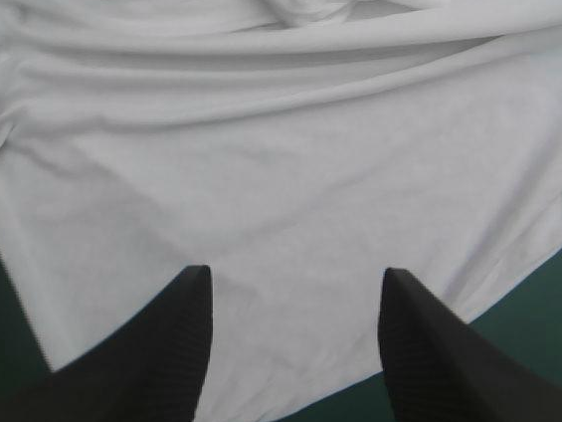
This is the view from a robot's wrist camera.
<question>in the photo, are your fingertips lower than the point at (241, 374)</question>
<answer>No.</answer>
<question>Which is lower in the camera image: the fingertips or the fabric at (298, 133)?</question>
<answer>The fingertips.</answer>
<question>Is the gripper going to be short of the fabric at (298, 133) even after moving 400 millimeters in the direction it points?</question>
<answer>No.</answer>
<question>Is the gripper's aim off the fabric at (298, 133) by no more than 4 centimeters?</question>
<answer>Yes.</answer>
